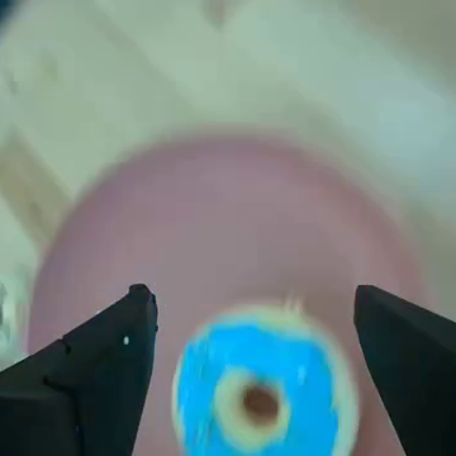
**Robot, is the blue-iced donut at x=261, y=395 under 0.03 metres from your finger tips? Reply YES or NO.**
NO

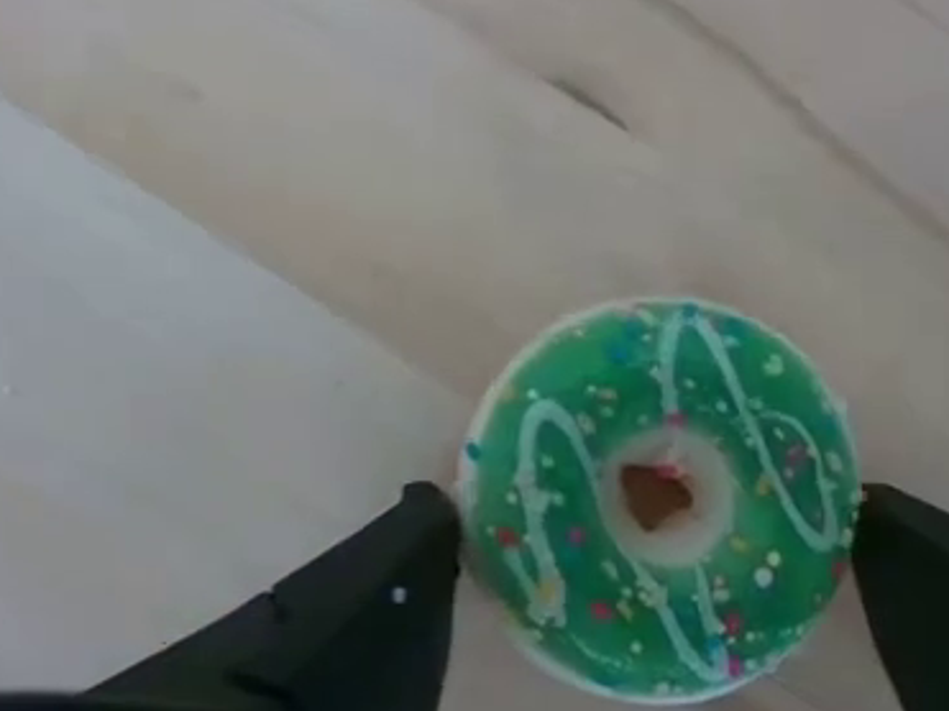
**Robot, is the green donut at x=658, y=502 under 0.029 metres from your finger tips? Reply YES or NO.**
YES

